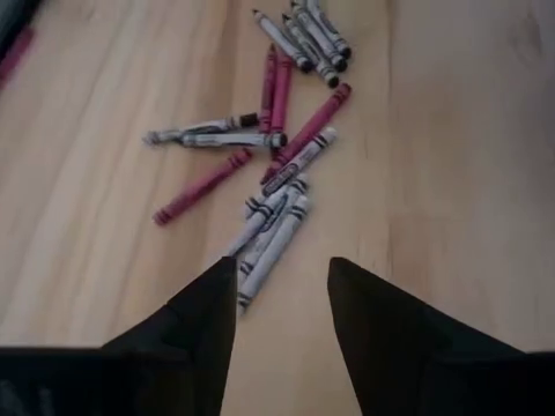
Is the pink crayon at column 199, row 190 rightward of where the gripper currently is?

no

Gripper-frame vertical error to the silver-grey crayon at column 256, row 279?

down by 2.1 in

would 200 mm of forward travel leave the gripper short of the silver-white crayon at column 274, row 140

no

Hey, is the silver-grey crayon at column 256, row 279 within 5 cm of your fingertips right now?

no

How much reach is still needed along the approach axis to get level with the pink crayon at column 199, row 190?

about 5.7 in

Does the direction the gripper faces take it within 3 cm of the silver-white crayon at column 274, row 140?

yes

